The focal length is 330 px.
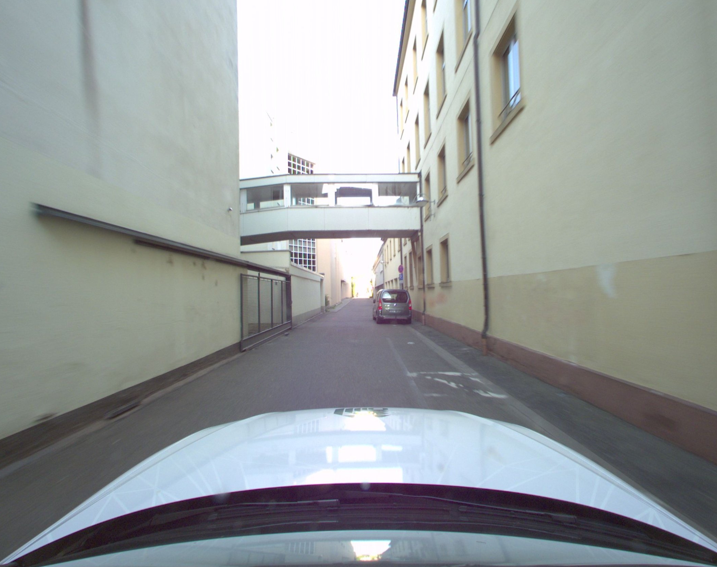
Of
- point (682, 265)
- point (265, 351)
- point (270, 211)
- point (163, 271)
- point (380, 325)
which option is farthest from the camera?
point (380, 325)

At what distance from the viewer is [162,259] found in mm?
5202

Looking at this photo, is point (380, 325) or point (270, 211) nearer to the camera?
point (270, 211)

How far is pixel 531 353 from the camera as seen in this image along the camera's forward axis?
18.6 feet

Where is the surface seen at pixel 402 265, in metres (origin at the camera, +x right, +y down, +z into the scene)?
(3.21, -1.27, 23.75)

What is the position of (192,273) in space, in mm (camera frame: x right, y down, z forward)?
(-3059, -177, 6096)

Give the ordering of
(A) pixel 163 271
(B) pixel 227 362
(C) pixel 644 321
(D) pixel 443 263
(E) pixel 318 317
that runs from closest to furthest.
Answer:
(C) pixel 644 321, (A) pixel 163 271, (B) pixel 227 362, (D) pixel 443 263, (E) pixel 318 317

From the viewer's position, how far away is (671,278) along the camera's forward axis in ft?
10.1

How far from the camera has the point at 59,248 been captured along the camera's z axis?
3.43 metres

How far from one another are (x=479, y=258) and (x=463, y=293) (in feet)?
5.67

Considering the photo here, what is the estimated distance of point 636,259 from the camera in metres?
3.50

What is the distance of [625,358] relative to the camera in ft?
12.0

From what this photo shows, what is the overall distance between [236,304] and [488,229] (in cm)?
630

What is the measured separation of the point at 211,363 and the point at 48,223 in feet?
13.2

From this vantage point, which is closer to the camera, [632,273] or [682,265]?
[682,265]

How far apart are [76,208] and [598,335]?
20.5 feet

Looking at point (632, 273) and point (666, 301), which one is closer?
point (666, 301)

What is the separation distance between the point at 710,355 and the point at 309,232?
14.2 meters

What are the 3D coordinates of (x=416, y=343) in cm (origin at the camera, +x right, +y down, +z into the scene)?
(181, 184, 1032)

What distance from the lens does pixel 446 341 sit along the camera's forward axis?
10551 millimetres

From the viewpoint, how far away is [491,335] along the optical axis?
7538 mm

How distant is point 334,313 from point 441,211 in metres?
16.6

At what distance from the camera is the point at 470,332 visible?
29.3 ft
